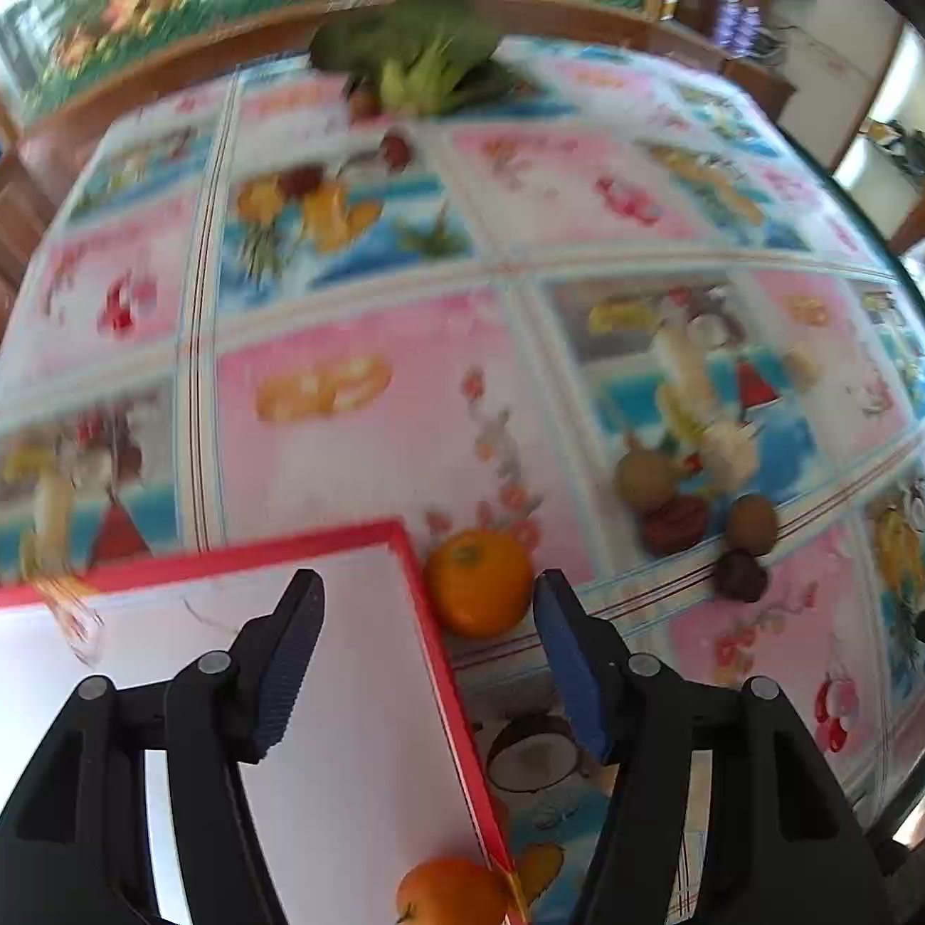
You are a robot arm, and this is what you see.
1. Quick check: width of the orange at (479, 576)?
The real-world width of the orange at (479, 576) is close to 30 millimeters.
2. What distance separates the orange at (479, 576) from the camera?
The orange at (479, 576) is at a depth of 116 millimeters.
